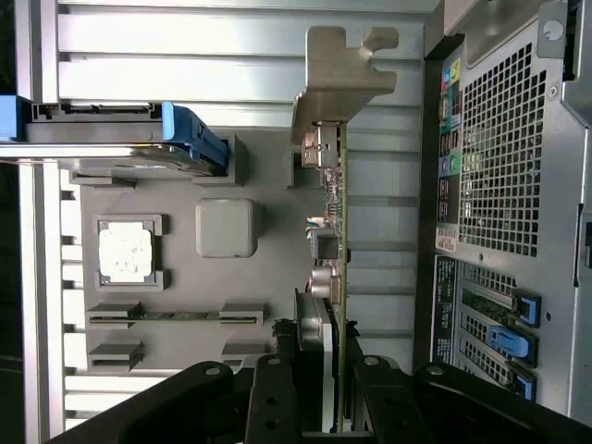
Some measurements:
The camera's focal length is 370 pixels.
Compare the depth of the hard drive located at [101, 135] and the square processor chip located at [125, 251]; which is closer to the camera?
the hard drive
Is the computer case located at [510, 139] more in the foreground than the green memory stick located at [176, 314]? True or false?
true
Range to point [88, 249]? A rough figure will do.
31 cm
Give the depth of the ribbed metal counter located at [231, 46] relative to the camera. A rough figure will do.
31 cm
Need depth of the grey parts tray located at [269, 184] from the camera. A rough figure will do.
32 cm
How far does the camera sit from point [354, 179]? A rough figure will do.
32 cm
